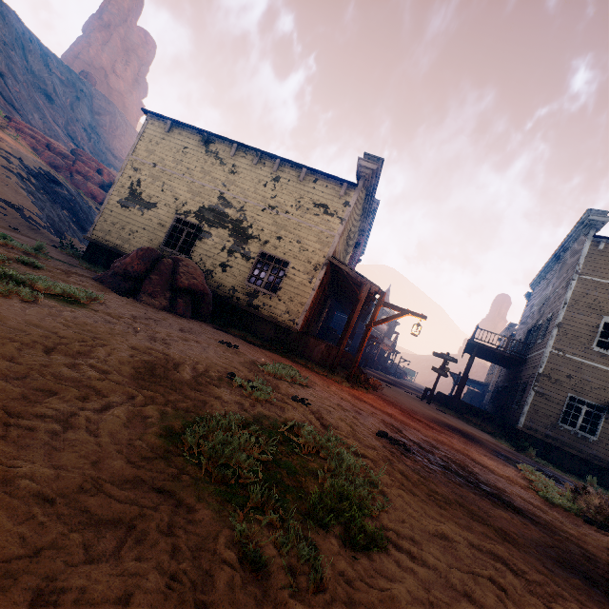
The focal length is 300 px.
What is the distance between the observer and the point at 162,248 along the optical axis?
41.5 feet

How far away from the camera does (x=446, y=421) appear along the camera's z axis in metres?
12.9

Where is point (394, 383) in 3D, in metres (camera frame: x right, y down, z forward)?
(7.75, 6.77, 26.25)

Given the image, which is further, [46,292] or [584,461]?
[584,461]

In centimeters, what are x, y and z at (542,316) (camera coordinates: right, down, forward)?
(1463, 73, 1869)

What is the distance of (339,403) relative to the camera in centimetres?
645

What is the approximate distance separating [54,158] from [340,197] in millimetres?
32853

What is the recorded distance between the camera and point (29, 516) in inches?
48.4

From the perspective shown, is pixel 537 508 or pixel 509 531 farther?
pixel 537 508

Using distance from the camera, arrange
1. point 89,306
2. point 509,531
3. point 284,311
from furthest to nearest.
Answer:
point 284,311 → point 89,306 → point 509,531

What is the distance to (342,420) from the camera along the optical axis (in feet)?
17.1

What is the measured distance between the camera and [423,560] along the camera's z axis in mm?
2125

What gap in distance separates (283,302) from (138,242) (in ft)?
22.1

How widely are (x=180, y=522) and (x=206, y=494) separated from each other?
294 millimetres

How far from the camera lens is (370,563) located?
189 centimetres

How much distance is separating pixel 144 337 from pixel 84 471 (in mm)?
3644

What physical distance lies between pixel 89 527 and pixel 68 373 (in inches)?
69.4

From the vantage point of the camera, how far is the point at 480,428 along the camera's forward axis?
16.3 m

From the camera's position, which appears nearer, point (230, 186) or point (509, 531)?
point (509, 531)

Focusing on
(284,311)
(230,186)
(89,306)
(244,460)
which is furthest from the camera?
(230,186)

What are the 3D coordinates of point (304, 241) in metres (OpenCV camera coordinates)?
(0.02, -2.51, 12.10)

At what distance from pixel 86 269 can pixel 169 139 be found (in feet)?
22.4

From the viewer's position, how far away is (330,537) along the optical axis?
76.9 inches
